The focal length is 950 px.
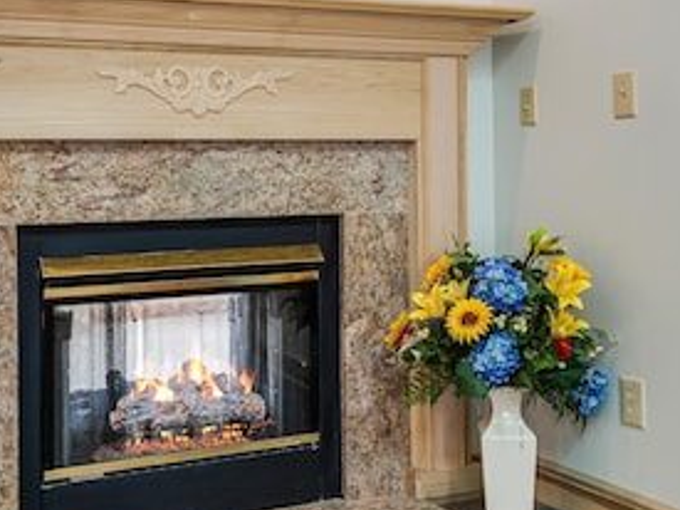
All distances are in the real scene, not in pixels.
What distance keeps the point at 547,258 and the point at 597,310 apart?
21 centimetres

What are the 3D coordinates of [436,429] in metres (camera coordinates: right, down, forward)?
(0.30, 0.53, 3.02)

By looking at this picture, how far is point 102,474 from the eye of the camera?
264cm

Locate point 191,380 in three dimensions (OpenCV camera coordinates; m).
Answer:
(-0.44, 0.36, 2.82)

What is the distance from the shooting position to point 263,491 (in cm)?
285

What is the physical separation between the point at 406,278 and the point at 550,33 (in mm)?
873

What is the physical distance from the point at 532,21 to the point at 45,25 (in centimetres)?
149

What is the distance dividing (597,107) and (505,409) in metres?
0.89

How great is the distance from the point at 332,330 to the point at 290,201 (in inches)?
16.4

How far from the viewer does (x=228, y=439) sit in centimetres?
284

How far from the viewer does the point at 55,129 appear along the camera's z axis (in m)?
2.43

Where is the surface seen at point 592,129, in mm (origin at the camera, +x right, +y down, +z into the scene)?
(728, -365, 2754)

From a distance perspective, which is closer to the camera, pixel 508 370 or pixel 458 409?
pixel 508 370

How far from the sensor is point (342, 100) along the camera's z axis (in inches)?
110

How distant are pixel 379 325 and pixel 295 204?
463 millimetres

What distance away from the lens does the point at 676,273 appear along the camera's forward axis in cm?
252

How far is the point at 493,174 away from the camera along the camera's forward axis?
10.4 feet

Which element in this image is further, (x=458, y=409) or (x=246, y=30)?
(x=458, y=409)

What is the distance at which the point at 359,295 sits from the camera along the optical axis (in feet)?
9.59

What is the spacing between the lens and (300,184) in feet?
9.24
